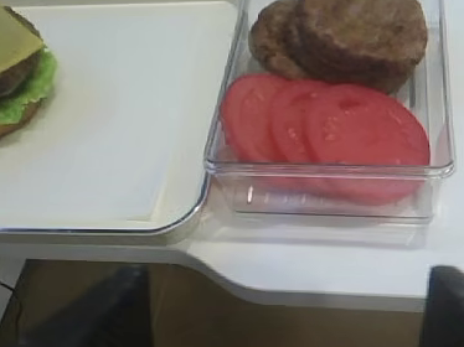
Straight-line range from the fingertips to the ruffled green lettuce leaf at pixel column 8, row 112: 34.8 cm.
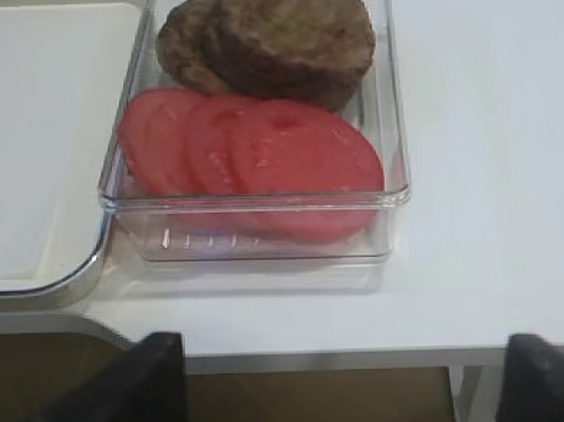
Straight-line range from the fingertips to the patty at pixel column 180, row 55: 28.8 cm.
